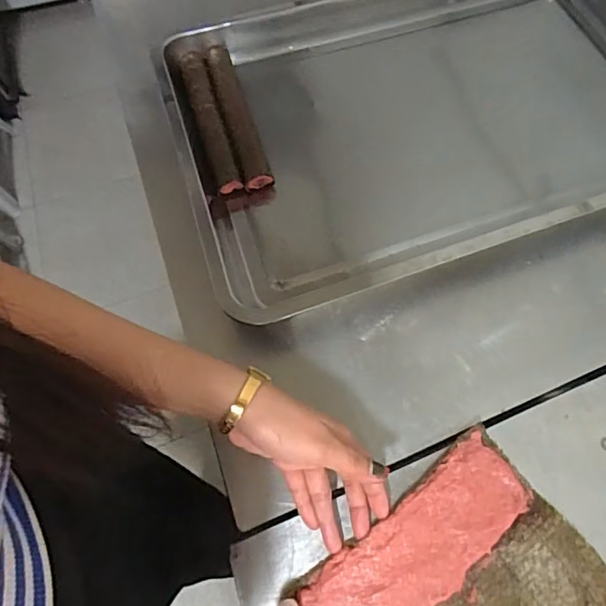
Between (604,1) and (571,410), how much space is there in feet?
1.789

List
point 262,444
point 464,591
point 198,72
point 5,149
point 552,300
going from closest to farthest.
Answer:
point 262,444 → point 464,591 → point 552,300 → point 198,72 → point 5,149

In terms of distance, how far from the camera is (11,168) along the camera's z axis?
165.3 cm

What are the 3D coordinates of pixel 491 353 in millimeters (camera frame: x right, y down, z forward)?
(176, 46, 456)

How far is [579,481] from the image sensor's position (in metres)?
0.402

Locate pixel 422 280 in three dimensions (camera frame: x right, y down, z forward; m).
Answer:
(0.123, -0.023, 0.501)

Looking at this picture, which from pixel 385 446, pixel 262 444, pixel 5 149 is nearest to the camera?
pixel 262 444

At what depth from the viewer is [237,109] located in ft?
1.808

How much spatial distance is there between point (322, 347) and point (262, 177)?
18.6cm

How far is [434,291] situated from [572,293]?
0.139 metres

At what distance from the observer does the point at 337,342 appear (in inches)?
18.55

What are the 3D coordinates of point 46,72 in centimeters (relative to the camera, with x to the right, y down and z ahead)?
(-87.1, -78.9, 173.6)

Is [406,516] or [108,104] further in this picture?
[108,104]

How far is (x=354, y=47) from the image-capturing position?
0.610m

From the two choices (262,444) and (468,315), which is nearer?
(262,444)

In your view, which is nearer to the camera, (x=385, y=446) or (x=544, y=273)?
(x=385, y=446)

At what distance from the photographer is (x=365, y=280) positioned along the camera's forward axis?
43.3 cm

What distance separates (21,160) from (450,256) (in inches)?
65.58

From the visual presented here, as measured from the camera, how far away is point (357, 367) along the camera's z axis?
458 millimetres

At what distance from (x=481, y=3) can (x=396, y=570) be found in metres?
0.646

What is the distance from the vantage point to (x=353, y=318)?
47.7 cm

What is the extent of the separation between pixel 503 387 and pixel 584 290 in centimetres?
13.8

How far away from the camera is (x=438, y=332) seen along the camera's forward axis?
46.3 cm
